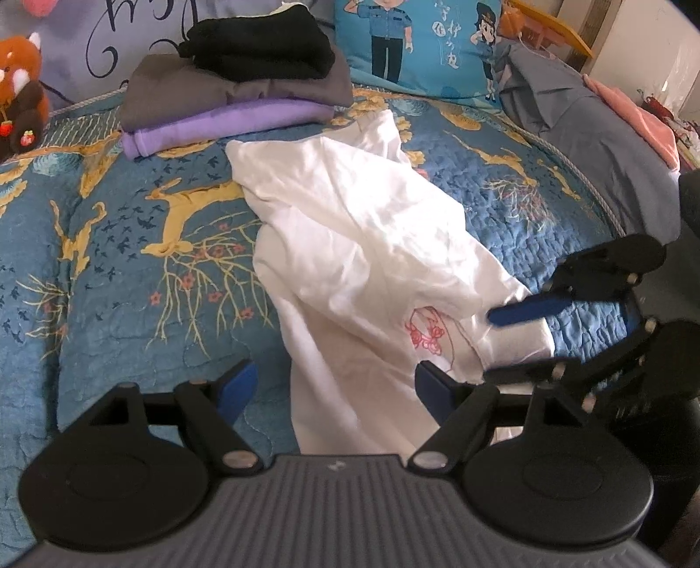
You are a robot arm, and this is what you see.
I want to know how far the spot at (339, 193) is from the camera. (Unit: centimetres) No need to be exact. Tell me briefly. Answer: Somewhere near 26 cm.
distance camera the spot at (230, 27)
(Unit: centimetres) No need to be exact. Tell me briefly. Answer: It's about 24 cm away.
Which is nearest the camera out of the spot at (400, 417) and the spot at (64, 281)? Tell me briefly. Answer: The nearer one is the spot at (400, 417).
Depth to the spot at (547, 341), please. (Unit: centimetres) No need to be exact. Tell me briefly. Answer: That's 22 cm.
